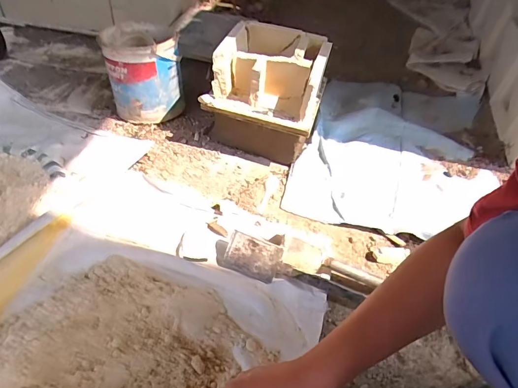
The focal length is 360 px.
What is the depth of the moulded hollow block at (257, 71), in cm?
79.2
